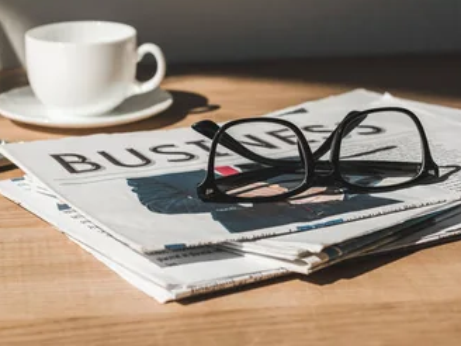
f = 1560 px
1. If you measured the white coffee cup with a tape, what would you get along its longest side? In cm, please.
That's around 10.3 cm.
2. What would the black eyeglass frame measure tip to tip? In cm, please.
Maybe 13.6 cm.
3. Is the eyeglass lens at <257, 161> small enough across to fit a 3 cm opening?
no
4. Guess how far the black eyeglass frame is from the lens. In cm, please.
Depth: 94.4 cm.
